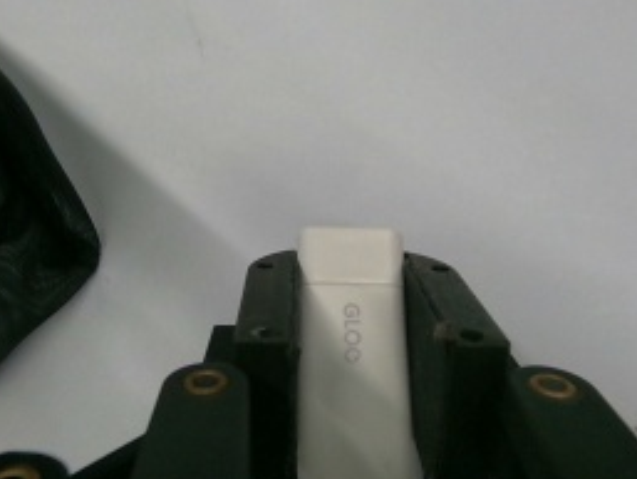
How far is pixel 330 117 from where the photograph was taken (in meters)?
0.144

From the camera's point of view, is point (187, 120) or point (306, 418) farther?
point (187, 120)

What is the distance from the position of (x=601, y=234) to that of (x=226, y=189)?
0.293ft

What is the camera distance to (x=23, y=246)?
0.341ft

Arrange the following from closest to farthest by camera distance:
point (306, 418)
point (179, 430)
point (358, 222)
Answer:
point (179, 430)
point (306, 418)
point (358, 222)

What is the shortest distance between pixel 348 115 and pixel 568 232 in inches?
2.42

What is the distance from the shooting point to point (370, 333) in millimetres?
91

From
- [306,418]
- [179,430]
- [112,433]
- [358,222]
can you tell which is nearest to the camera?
[179,430]

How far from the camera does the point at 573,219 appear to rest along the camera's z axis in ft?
0.424

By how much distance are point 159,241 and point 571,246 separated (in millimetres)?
96

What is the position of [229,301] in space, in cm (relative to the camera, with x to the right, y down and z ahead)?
(-2.0, 1.4, 12.1)

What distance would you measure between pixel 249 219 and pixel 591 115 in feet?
0.302

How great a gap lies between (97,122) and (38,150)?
51 mm

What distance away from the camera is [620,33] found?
155 millimetres

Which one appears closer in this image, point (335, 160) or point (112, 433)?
point (112, 433)

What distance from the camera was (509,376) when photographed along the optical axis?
7.2 cm

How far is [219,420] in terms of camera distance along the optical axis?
0.062 metres

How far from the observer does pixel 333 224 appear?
12.9 cm

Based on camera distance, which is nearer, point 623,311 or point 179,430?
point 179,430

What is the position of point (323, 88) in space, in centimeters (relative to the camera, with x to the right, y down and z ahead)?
(0.1, -4.1, 14.8)

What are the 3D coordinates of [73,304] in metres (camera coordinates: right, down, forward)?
(-0.057, 0.015, 0.121)

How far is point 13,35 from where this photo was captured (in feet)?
0.527

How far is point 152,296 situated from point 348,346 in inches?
2.12
